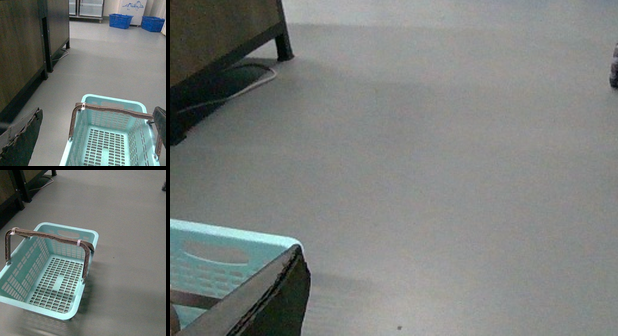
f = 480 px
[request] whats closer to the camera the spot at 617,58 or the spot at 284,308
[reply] The spot at 284,308
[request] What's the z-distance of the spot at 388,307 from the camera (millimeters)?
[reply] 810mm
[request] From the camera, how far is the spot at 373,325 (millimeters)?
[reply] 781mm
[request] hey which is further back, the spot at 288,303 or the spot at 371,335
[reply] The spot at 371,335
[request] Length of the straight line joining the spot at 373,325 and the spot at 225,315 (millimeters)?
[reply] 742mm
